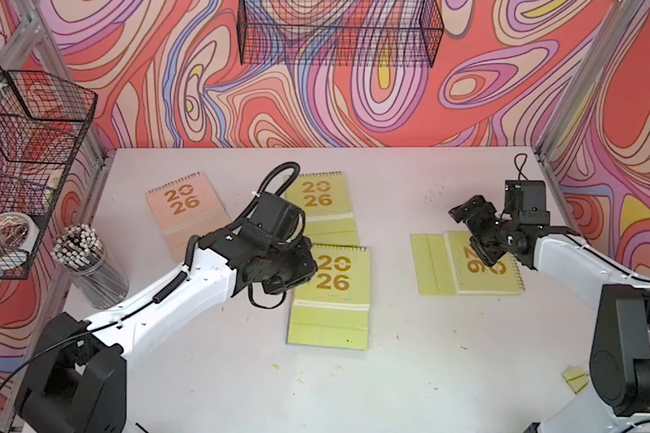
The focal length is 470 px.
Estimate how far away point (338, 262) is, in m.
0.97
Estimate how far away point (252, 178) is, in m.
1.17
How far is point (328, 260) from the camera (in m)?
0.97
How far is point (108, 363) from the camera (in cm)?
42.9
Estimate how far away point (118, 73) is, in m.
1.08
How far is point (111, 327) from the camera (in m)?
0.46
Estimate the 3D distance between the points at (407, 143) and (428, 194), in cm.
18.6
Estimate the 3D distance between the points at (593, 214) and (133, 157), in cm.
114.6
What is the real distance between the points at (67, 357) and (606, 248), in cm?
106.8
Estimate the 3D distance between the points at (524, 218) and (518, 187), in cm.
5.3
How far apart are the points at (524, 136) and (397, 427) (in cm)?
83.3
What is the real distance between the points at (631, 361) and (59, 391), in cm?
56.9
